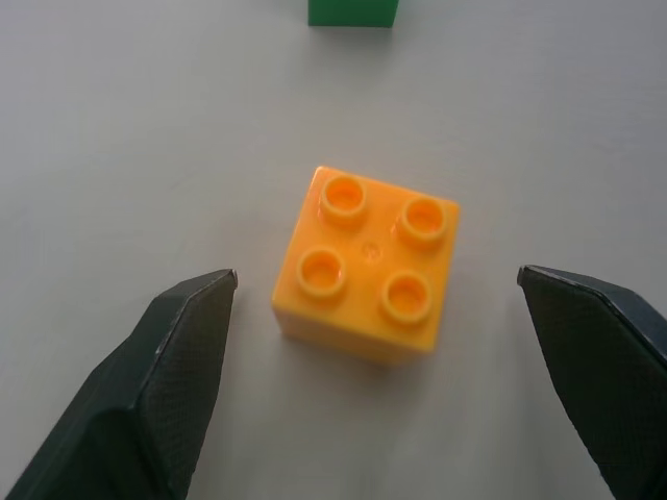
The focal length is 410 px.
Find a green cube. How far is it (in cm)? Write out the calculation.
Position in the image: (373, 18)
Opposite edges: (309, 13), (395, 13)
Size in the image = 395 - 309 = 86 px
Real size: about 2.9 cm
Distance from the camera = focal length * real size / size in the image = 410 * 2.9 / 86 = 13.8 cm
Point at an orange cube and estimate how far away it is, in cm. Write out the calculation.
Position in the image: (362, 283)
Opposite edges: (289, 247), (445, 290)
Size in the image = sqrt((445 - 289)^2 + (290 - 247)^2) = 162 px
Real size: about 3.5 cm
Distance from the camera = focal length * real size / size in the image = 410 * 3.5 / 162 = 8.9 cm
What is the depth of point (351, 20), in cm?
14.1
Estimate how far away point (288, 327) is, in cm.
9.8
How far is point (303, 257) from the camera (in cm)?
8.3
